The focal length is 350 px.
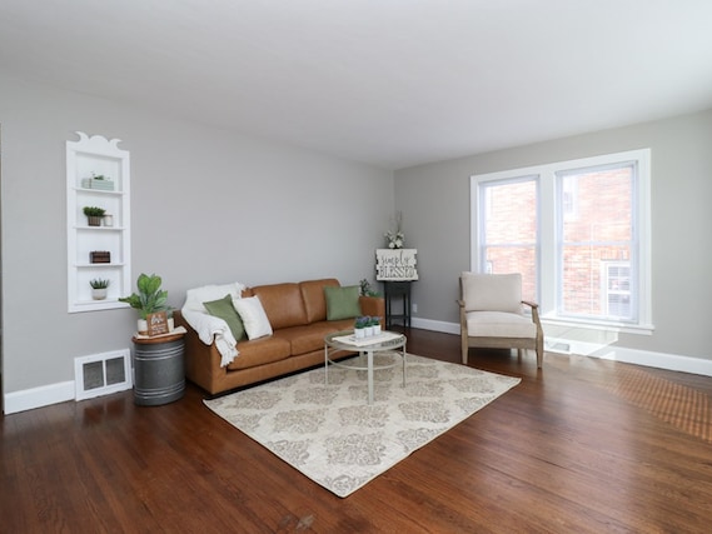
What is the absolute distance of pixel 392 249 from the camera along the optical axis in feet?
18.9

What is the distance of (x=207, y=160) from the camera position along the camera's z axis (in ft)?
13.0

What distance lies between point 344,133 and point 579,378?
12.1 feet

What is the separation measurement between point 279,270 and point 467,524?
358 centimetres

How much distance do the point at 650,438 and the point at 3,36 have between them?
199 inches

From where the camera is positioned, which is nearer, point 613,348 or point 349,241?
point 613,348

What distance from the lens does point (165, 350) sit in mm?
3053

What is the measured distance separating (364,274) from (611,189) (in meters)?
3.50

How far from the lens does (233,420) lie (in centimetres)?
268

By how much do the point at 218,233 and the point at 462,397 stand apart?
3.09m

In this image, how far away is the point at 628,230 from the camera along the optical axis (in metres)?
3.95

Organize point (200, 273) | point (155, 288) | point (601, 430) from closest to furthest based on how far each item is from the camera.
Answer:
point (601, 430)
point (155, 288)
point (200, 273)

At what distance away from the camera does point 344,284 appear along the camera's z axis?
18.0 ft

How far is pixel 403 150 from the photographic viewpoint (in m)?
4.92

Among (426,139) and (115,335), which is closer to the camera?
(115,335)

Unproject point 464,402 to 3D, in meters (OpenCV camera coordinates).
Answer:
(0.91, 1.13, 2.91)

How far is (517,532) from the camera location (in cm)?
155

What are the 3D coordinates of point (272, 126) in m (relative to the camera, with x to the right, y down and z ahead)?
(-0.95, -1.59, 4.03)

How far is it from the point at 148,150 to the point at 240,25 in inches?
76.0

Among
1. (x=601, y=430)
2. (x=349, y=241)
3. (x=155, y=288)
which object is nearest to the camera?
(x=601, y=430)

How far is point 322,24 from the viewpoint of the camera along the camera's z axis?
7.21 feet

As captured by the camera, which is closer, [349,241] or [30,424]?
[30,424]

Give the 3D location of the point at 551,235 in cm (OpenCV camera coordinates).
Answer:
(253, -41, 445)
